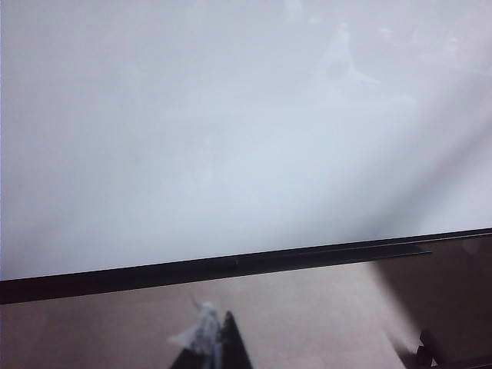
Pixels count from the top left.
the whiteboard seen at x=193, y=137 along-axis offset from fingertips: 29.9 cm
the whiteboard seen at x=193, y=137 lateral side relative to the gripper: left
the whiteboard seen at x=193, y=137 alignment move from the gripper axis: left 5.9 cm; down 6.2 cm
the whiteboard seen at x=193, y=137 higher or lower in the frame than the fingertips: higher
